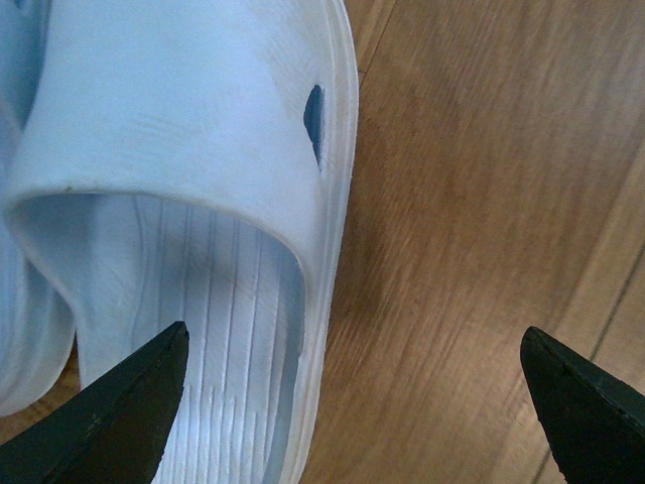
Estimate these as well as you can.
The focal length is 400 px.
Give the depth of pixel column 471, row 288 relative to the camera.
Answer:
16.5 cm
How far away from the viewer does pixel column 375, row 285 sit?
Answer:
16.6 cm
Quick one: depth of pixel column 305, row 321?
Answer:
14.5 cm
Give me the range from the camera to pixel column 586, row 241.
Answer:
16.1 cm
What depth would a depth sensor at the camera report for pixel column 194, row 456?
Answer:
16.0 cm
